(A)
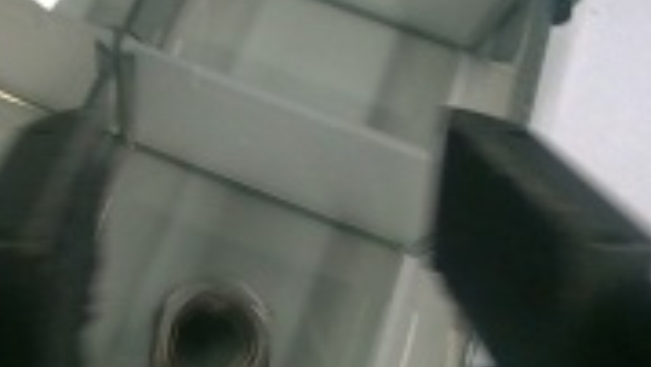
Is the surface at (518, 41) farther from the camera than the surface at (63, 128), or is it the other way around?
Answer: surface at (518, 41)
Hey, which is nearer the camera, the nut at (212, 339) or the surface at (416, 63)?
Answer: nut at (212, 339)
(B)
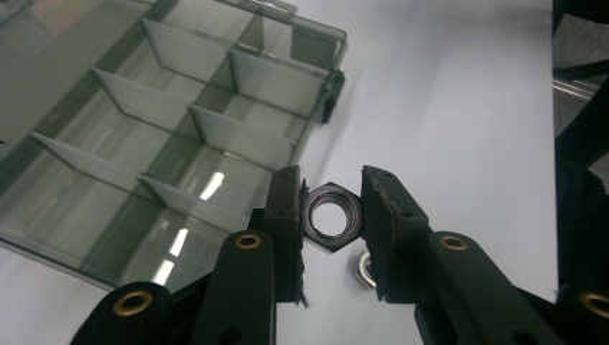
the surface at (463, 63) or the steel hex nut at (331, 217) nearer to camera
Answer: steel hex nut at (331, 217)
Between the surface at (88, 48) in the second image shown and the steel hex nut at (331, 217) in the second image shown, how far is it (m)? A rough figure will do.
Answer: 0.23
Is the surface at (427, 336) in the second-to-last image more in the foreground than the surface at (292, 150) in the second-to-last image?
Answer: No
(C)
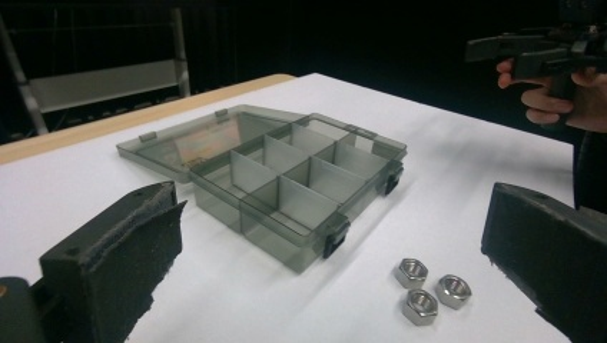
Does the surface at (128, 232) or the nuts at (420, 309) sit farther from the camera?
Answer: nuts at (420, 309)
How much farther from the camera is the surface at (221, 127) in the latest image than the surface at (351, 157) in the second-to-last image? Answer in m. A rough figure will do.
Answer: 0.21
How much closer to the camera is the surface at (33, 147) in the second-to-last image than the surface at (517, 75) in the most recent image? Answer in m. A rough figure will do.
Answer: 0.17
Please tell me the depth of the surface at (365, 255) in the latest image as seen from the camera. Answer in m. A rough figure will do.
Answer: 0.26
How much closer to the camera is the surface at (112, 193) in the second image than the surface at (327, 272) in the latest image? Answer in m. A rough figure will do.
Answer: 0.05
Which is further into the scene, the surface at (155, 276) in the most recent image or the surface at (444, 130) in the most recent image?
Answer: surface at (444, 130) in the most recent image
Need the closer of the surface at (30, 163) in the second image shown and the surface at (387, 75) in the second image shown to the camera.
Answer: surface at (30, 163) in the second image shown
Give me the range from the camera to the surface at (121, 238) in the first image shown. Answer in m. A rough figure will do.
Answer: 0.15
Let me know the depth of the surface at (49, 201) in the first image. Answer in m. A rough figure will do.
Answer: 0.07
